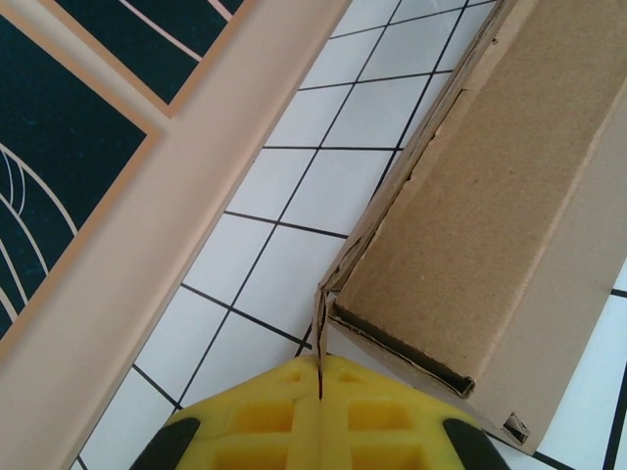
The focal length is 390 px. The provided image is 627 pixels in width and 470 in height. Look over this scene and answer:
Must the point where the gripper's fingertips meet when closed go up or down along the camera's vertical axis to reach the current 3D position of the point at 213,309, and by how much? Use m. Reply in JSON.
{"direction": "down", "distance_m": 0.040}

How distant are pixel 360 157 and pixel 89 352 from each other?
14.19 inches

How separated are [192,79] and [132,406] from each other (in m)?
0.37

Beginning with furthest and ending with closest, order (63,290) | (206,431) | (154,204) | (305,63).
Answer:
(305,63) → (154,204) → (63,290) → (206,431)

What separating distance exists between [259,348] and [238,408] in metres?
0.28

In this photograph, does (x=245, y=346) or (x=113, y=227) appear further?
(x=113, y=227)

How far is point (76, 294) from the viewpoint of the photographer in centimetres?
40.6

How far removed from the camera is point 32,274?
37.6cm

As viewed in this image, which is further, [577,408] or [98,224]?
[98,224]

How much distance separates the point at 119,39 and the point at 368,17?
0.32 metres

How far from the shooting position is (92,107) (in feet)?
1.28

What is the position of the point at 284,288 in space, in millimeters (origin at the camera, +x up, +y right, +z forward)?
(-47, -25, 357)

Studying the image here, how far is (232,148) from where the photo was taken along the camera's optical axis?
1.683 feet

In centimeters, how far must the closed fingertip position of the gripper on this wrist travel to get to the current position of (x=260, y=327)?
26.4

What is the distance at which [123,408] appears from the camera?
1.285 ft

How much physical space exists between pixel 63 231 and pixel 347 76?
14.38 inches

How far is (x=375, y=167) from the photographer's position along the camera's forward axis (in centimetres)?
37.2

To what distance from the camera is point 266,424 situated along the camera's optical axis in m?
0.07

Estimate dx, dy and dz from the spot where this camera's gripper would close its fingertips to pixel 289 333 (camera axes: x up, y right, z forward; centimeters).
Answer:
(-4.7, -2.0, 23.4)

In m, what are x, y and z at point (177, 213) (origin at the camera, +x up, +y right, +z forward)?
(0.028, -0.164, 0.473)

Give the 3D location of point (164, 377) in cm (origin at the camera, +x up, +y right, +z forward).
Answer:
(-13.9, -14.7, 38.3)

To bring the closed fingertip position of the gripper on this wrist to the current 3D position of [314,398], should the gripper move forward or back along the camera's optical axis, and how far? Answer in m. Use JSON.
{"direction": "back", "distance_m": 0.022}

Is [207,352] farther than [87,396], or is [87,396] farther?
[87,396]

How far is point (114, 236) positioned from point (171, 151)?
11.8 centimetres

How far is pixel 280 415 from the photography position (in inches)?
2.83

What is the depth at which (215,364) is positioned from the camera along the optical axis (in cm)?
35.5

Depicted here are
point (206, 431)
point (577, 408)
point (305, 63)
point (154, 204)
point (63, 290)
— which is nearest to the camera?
point (206, 431)
